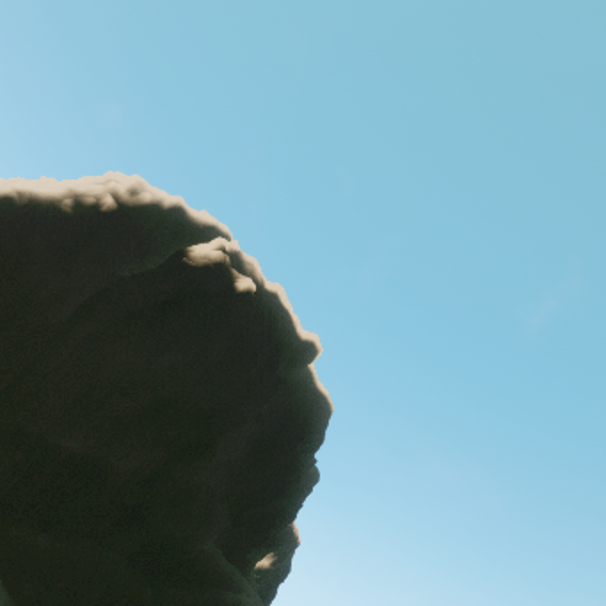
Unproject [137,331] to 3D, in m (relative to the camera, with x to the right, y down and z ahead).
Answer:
(-9.23, 1.63, 30.63)

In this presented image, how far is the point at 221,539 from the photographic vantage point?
39.7m

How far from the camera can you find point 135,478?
32.6 m

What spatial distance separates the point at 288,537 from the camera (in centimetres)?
4508

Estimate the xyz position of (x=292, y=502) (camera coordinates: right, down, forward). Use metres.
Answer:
(-1.01, 16.67, 45.64)

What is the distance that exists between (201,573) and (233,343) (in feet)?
49.7

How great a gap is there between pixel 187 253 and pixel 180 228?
2.49 meters

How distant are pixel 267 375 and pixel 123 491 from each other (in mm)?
12581

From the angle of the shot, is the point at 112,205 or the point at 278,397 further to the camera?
the point at 278,397

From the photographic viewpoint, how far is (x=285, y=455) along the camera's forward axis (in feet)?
145

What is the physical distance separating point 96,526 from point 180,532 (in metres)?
6.08

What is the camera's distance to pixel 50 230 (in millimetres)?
30750

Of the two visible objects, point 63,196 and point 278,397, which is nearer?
point 63,196

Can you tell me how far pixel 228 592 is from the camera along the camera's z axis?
32.6 m

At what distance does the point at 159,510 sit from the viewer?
109 feet

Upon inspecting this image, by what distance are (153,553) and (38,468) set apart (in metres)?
9.20

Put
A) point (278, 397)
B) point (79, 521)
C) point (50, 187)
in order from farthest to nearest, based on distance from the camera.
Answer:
point (278, 397), point (50, 187), point (79, 521)

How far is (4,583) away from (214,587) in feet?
48.8

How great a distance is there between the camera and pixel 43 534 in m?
26.5

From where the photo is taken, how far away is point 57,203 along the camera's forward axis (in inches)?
1247

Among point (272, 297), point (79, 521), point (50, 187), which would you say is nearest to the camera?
point (79, 521)

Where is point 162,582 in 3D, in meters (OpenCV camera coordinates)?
(-8.33, 16.47, 30.64)

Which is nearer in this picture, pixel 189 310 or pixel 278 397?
pixel 189 310
